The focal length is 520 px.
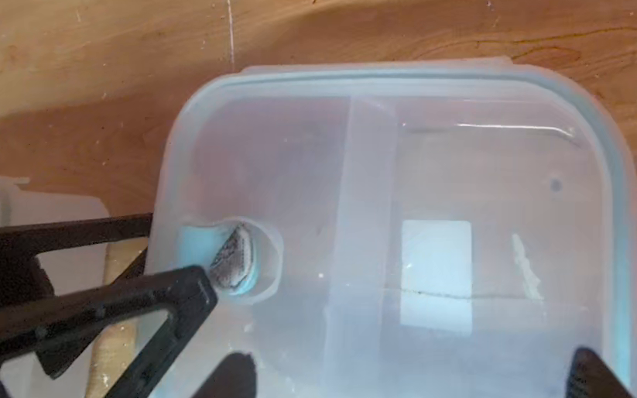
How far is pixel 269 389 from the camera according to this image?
0.229 m

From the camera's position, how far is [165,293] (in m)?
0.210

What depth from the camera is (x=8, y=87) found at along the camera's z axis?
1.590 feet

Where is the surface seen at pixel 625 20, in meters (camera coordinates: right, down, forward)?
(0.132, -0.070, 0.196)

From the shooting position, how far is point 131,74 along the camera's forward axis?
1.278 feet

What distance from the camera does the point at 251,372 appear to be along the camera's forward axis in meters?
0.108

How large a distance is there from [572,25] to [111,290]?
0.670 feet

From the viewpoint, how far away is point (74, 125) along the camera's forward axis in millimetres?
423

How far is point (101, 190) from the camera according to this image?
0.397m

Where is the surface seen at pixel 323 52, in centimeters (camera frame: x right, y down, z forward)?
(0.4, -7.9, 29.2)

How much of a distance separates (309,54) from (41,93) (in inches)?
10.37

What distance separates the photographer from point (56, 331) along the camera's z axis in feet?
0.624

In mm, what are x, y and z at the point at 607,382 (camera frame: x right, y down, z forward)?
(46, 27, 83)

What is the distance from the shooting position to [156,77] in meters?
0.374
